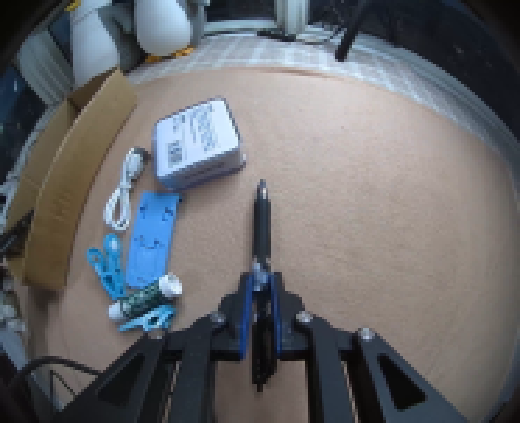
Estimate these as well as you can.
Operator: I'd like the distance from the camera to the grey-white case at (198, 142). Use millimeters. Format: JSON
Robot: {"value_mm": 134}
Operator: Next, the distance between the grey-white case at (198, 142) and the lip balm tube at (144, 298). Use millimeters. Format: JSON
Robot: {"value_mm": 116}
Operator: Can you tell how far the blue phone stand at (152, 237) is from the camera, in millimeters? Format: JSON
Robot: {"value_mm": 136}
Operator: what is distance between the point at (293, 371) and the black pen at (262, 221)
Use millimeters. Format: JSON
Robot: {"value_mm": 106}
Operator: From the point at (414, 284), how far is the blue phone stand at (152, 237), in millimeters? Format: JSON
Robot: {"value_mm": 206}
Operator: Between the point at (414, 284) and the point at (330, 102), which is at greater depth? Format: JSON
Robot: {"value": "point at (330, 102)"}
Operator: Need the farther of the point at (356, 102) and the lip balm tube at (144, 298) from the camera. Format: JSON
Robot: {"value": "point at (356, 102)"}
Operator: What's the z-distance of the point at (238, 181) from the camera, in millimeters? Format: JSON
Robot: {"value_mm": 150}
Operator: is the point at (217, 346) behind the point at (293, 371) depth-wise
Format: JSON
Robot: {"value": false}
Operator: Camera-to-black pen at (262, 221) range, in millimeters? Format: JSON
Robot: {"value_mm": 132}
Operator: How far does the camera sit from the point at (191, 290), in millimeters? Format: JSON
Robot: {"value_mm": 130}
